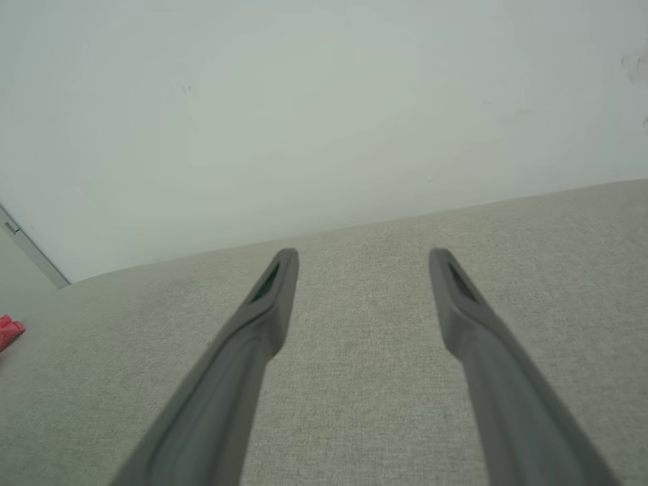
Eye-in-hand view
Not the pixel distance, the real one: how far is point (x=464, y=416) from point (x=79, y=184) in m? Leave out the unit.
0.905
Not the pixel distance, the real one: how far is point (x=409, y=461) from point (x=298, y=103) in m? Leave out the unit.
0.537
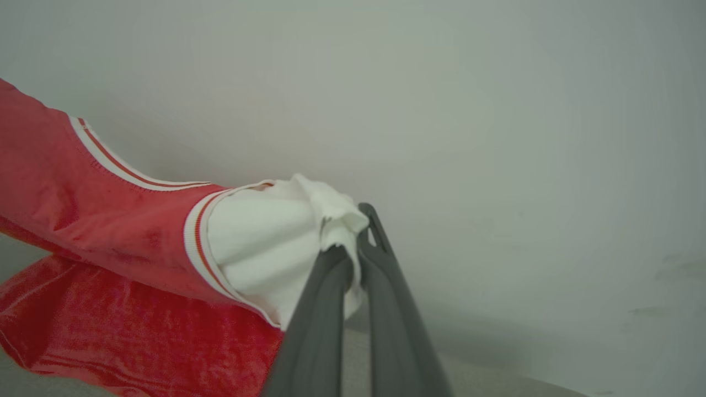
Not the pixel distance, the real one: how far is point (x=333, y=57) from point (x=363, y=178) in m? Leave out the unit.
0.126
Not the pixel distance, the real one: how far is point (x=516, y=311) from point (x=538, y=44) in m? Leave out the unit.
0.361
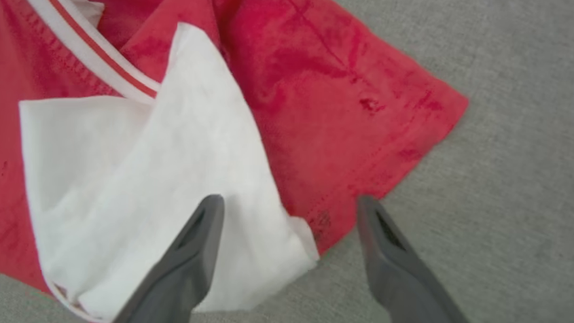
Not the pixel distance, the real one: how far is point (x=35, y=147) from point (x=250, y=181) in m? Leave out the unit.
0.081
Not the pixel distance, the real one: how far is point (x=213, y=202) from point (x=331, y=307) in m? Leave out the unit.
0.080
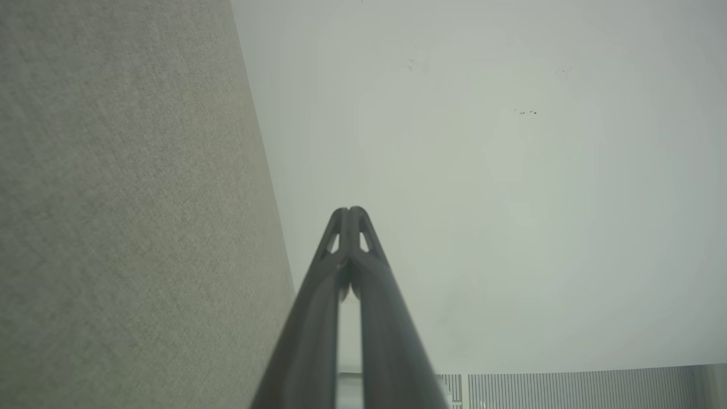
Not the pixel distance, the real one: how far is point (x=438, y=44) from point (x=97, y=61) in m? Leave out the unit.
0.511
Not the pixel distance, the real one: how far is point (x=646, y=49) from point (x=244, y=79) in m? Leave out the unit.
0.724
